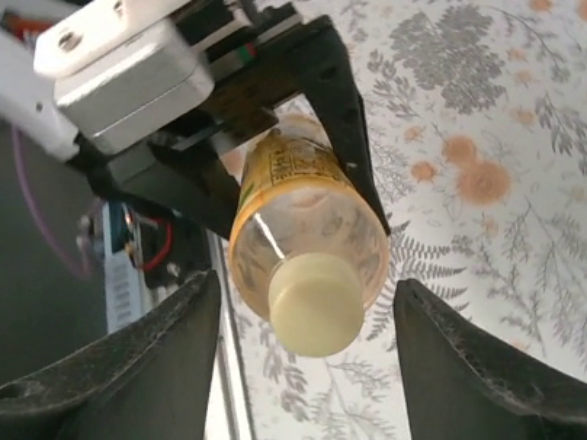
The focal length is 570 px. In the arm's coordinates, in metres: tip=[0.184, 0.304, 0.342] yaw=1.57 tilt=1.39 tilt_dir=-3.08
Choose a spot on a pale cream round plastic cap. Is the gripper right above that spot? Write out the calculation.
Pale cream round plastic cap: pixel (313, 305)
Spot straight below the gripper: (337, 324)
Error right in the picture ≈ -0.006 m
Error up in the picture ≈ 0.005 m
Picture right, in the arm's axes = (cos(yaw), sin(yaw)) = (cos(1.57), sin(1.57)) = (0.001, 1.000)
Picture up, in the arm's axes = (-sin(yaw), cos(yaw)) = (-1.000, 0.001)
Move = error right × picture right + error up × picture up = -0.006 × (0.001, 1.000) + 0.005 × (-1.000, 0.001) = (-0.005, -0.006) m
New position = tip + move = (0.184, 0.304) + (-0.005, -0.006) = (0.179, 0.298) m
Length of the move = √((-0.005)² + (-0.006)²) = 0.008 m
Lined up (within 0.02 m)? 0.008 < 0.02, so yes
